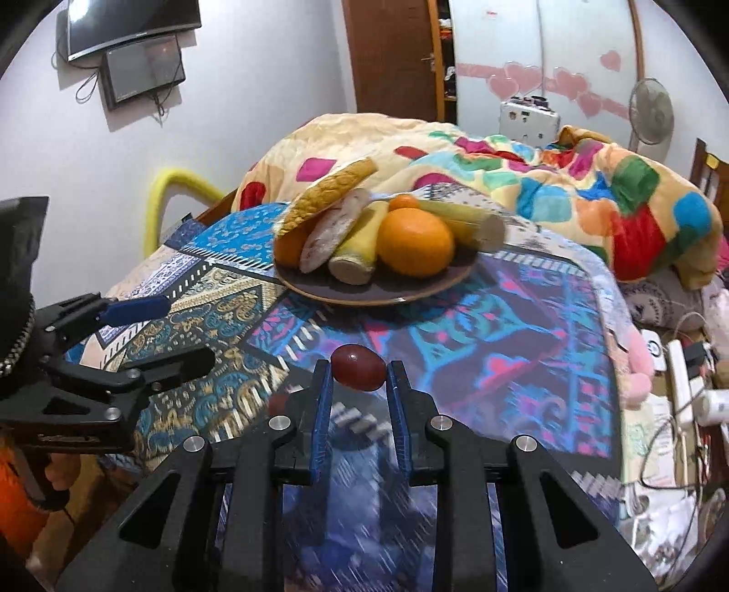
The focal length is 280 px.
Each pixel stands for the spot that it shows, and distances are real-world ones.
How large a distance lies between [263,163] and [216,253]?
51.0 centimetres

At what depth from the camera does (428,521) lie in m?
0.103

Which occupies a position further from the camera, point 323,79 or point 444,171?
point 323,79

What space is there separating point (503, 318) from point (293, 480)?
7.33 inches

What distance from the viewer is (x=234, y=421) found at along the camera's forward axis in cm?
15.4

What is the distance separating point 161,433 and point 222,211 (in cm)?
72.1

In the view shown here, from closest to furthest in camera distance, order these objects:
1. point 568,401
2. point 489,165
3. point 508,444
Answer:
point 508,444
point 568,401
point 489,165

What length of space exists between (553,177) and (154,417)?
0.762 metres

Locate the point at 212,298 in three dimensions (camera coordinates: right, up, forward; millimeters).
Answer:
(-143, 4, 256)

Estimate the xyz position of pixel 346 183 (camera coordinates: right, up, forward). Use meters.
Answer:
(-0.007, 0.092, 0.206)

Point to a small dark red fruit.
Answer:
(358, 368)

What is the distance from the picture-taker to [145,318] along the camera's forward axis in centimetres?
16.7

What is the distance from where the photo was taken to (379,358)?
12.0cm

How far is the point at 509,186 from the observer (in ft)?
1.480

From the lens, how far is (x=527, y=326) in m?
0.185

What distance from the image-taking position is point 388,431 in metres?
0.144

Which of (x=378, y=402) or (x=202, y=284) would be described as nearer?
(x=378, y=402)

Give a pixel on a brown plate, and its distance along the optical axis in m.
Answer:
(410, 292), 0.208 m

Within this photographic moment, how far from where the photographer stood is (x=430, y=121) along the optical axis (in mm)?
2100
